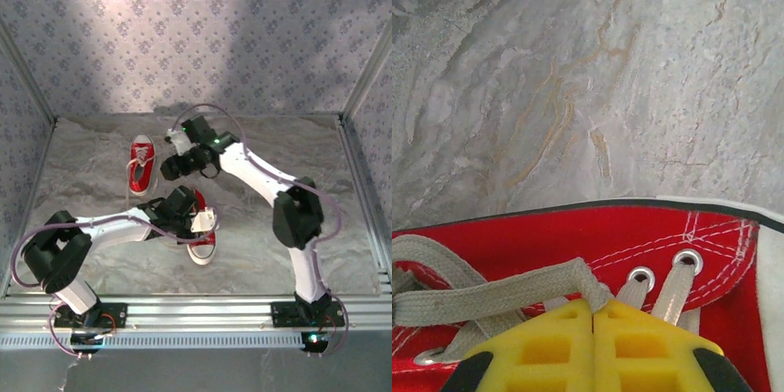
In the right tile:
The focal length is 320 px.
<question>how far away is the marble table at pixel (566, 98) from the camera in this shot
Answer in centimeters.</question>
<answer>It's about 16.1 cm away.</answer>
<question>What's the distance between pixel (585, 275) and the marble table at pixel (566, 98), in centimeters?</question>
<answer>Straight line: 10.2 cm.</answer>
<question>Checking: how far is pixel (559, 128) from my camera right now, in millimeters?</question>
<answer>Estimated at 158 mm.</answer>
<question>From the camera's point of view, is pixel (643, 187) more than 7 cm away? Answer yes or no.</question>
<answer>yes</answer>
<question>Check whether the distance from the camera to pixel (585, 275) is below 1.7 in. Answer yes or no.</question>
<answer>no</answer>
